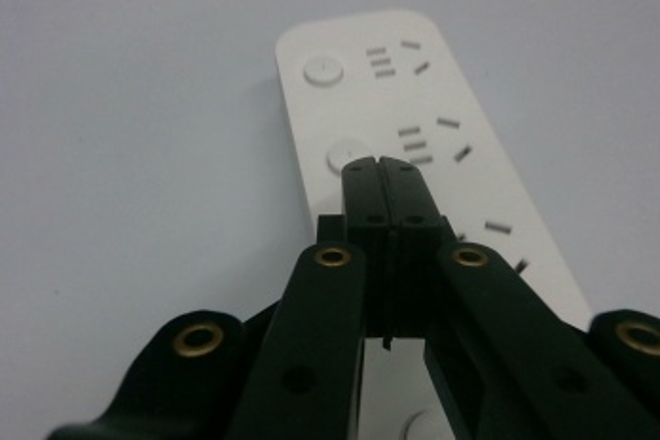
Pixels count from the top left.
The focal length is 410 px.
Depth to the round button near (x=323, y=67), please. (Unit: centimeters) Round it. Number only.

16

